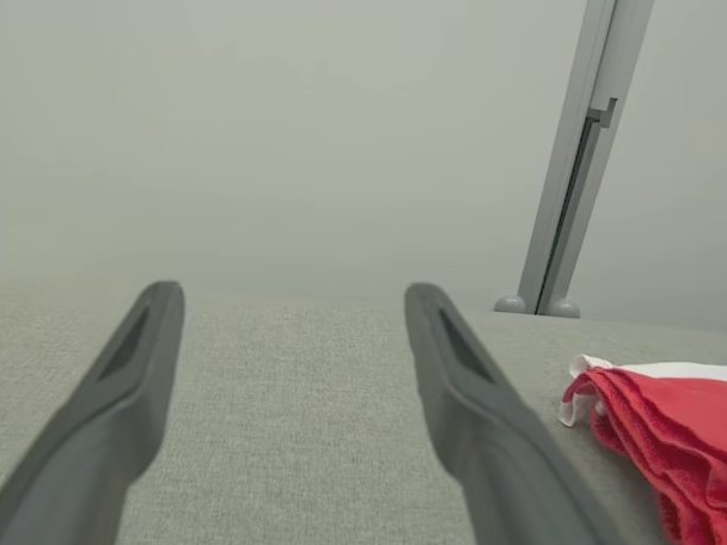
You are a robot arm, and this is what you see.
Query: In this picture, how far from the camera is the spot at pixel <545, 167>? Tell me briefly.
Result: 73.4cm or so.
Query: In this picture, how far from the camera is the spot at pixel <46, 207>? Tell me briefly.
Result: 74.6cm or so.
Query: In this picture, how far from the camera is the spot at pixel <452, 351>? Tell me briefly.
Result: 9.2cm or so.
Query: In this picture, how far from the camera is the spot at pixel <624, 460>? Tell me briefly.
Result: 32.2cm or so.
